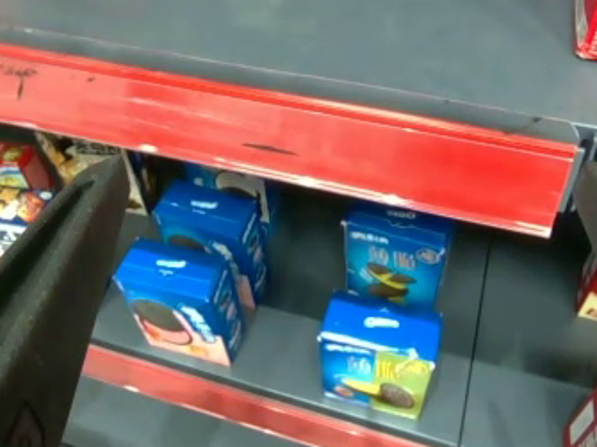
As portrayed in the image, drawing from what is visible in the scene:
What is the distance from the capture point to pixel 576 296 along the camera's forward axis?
2.072ft

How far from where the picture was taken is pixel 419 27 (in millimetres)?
275

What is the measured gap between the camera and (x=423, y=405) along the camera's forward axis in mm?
577

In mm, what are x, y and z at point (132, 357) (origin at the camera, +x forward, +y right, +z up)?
(614, -171, -138)

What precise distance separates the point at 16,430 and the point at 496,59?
0.241 m

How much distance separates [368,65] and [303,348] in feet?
1.321

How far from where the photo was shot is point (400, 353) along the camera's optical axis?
48.4cm

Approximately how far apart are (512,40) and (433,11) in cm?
4.2

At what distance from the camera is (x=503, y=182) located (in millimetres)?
243

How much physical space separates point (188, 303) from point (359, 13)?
32.2cm

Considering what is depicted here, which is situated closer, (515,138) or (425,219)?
(515,138)

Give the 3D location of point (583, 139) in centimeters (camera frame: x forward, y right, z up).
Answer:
(22.8, 11.4, 3.4)

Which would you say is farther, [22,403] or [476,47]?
[476,47]

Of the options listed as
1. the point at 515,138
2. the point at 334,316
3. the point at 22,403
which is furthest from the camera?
the point at 334,316

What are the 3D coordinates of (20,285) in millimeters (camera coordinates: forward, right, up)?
(88, -41, -9)

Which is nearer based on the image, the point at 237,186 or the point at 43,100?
the point at 43,100

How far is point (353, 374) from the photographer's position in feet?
1.740

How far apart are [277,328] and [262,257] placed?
0.077 metres

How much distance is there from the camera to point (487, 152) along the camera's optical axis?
237mm

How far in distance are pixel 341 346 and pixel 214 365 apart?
163 mm

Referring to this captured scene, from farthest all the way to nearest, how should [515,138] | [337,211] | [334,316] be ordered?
[337,211] → [334,316] → [515,138]

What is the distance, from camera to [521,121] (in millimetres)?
234

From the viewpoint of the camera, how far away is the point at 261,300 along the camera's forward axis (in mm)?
648
